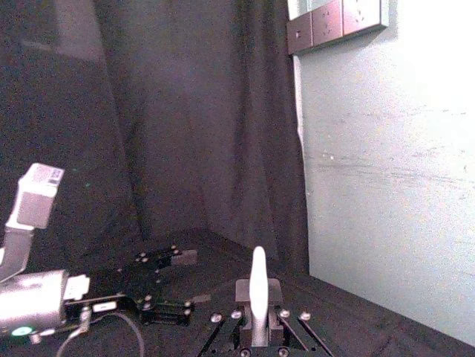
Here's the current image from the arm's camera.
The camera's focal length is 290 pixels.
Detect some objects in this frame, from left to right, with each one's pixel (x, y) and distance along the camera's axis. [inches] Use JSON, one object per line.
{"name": "black curtain", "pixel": [202, 90], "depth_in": 31.4}
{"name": "wall socket panel", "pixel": [299, 30], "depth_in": 30.7}
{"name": "wall socket panel", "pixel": [327, 19], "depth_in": 27.9}
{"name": "wall socket panel", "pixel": [358, 15], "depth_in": 25.6}

